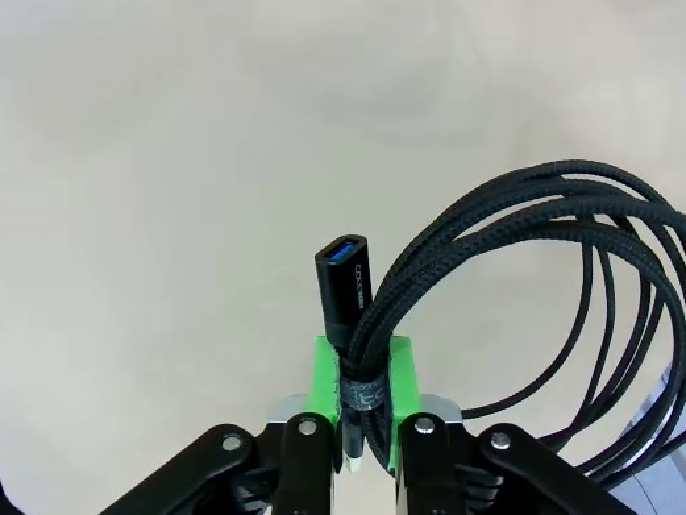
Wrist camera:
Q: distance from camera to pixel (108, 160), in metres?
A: 0.270
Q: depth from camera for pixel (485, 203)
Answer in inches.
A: 4.9
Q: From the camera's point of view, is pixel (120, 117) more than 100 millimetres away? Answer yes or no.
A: yes
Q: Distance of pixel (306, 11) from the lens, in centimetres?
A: 23.5
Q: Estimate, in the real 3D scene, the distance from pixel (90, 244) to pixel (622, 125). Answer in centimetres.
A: 35.3
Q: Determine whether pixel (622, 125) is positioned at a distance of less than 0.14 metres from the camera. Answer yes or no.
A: no
